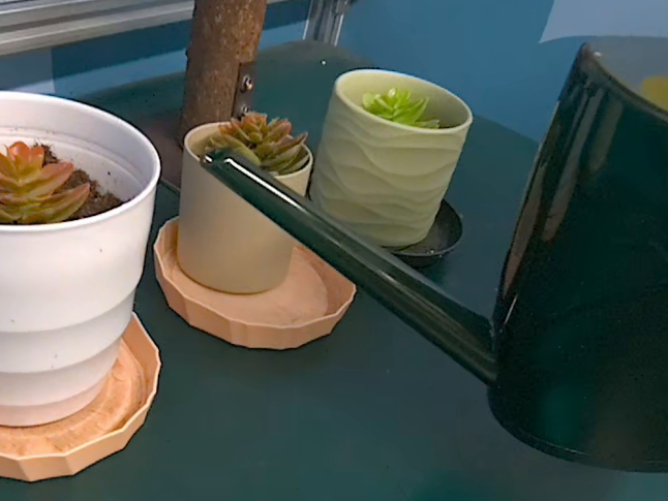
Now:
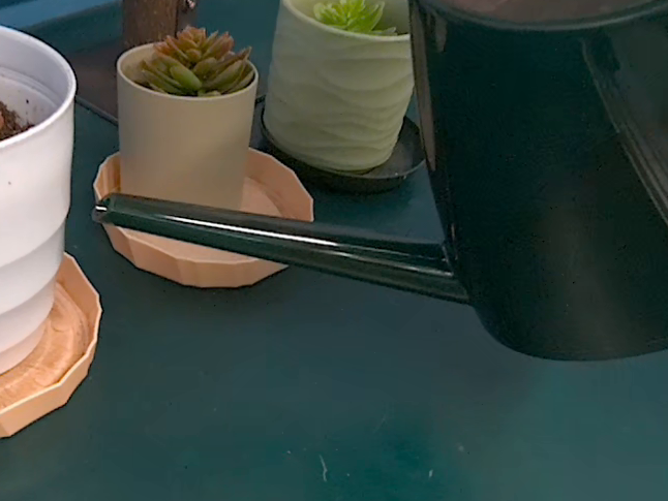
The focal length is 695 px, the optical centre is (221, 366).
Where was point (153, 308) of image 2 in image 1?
[205, 363]
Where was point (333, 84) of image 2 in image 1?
[378, 168]
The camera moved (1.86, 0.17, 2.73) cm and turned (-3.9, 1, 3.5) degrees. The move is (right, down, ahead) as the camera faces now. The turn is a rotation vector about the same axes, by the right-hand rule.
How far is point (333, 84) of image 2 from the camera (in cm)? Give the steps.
Same point in image 1: (378, 168)
Lens distortion: small, but non-square pixels can throw off triangulation
Depth ≈ 45.5 cm
